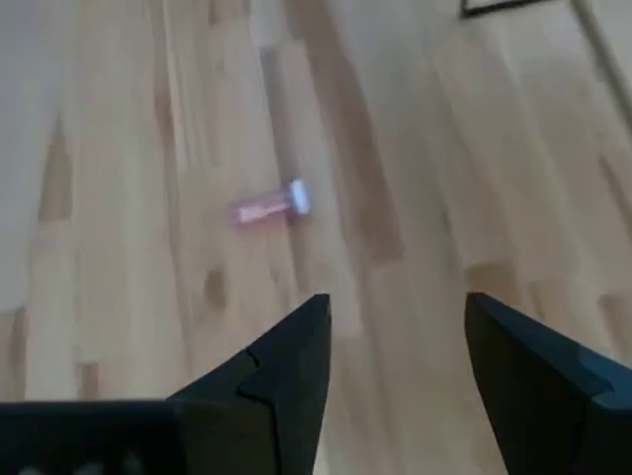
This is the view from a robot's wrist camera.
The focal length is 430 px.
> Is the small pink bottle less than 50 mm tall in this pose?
yes
